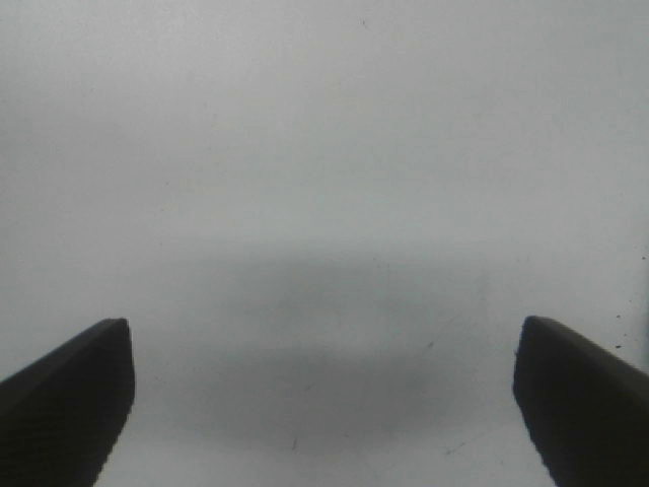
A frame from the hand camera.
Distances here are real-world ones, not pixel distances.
d(the spot at [361, 473], the spot at [505, 296]) ... 11.4 cm
depth reading for the spot at [404, 86] ... 23.1 cm
nearer to lens (the spot at [361, 473] / the spot at [166, 26]) ... The spot at [166, 26]
the spot at [166, 188] to the spot at [166, 26] dist ... 6.8 cm
the spot at [5, 296]/the spot at [549, 283] closer to camera ... The spot at [5, 296]
